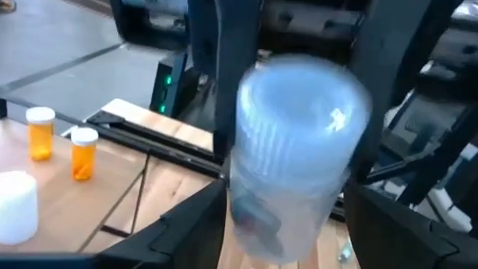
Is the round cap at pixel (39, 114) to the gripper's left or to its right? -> Left
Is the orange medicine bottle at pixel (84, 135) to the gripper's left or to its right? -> Left
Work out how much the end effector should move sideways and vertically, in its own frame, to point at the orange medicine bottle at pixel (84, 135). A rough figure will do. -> 21 cm left and 5 cm down
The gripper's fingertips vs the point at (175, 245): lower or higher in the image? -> Higher
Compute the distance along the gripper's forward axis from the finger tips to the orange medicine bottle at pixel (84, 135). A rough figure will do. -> 22 cm
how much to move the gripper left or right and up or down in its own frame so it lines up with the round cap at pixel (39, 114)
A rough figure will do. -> 27 cm left and 3 cm down
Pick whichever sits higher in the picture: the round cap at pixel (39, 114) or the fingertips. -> The round cap at pixel (39, 114)
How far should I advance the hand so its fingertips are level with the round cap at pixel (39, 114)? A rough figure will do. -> 23 cm
